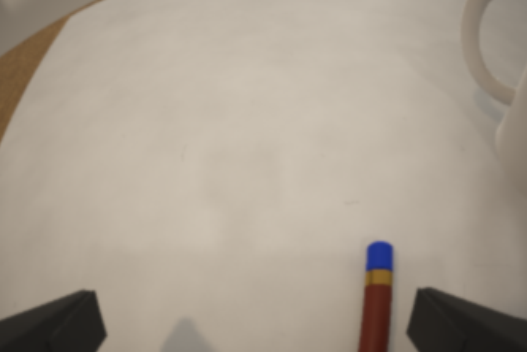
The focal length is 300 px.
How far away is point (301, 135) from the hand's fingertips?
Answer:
Roughly 0.093 metres
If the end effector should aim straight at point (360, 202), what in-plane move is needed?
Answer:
Right 0.041 metres; up 0.022 metres
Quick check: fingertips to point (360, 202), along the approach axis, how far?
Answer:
Roughly 0.046 metres
